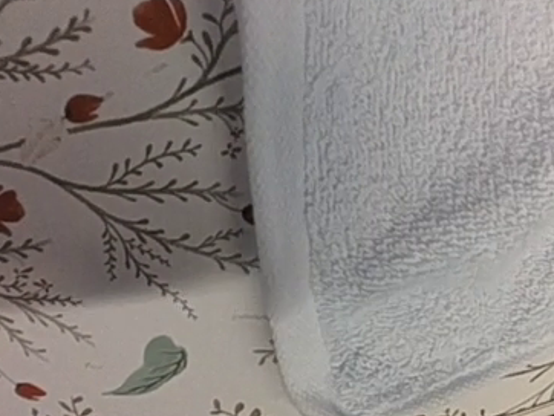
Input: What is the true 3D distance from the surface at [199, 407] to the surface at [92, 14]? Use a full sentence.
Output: The distance separating the surface at [199, 407] and the surface at [92, 14] is roughly 11.0 cm.
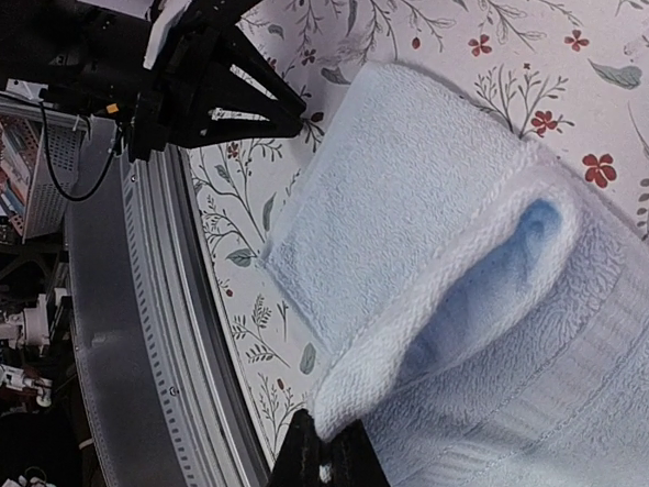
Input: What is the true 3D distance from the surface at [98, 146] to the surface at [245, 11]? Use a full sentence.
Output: The distance separating the surface at [98, 146] and the surface at [245, 11] is roughly 60.3 cm.
